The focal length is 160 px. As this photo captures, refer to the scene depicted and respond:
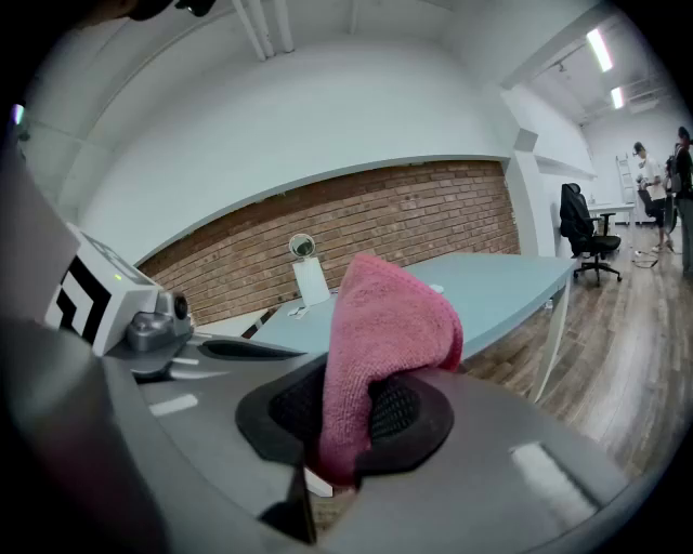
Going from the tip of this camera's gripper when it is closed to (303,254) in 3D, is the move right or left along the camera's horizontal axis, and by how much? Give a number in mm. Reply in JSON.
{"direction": "left", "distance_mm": 238}

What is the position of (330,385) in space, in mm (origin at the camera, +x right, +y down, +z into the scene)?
(-10, 61, 77)

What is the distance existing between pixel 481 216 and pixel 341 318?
1.48m

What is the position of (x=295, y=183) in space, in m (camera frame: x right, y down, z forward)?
(-0.311, -0.504, 0.840)

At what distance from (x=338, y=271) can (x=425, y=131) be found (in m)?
1.10

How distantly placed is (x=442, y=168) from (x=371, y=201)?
626 millimetres

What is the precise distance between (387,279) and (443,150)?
4.108 ft

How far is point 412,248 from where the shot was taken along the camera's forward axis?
1.03 metres

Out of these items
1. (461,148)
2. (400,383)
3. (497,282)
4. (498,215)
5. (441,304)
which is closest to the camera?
(400,383)

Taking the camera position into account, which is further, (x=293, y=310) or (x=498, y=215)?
(x=498, y=215)

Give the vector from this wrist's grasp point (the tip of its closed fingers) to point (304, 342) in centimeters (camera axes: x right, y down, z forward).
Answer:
(-11.9, 14.5, 32.3)

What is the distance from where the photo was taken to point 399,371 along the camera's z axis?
0.226 ft

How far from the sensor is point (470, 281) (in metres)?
0.48

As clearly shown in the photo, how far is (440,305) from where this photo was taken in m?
0.09

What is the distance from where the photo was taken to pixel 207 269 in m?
0.94

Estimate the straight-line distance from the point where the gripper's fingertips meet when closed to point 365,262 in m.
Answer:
0.06

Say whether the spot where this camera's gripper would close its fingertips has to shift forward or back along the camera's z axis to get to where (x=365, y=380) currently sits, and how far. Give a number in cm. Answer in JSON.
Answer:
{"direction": "back", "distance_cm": 3.8}

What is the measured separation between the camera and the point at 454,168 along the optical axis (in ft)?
3.27

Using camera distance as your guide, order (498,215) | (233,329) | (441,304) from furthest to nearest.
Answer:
(498,215) → (233,329) → (441,304)

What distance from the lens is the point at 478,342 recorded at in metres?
0.25

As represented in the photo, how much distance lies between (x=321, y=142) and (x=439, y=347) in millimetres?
1084

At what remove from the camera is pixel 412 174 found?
0.98 meters

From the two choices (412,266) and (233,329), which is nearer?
(233,329)

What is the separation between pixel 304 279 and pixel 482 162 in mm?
1669

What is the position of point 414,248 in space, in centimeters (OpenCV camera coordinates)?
(42.4, -15.7, 103.1)

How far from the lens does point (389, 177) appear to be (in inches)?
38.32

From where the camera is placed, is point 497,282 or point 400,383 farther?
point 497,282
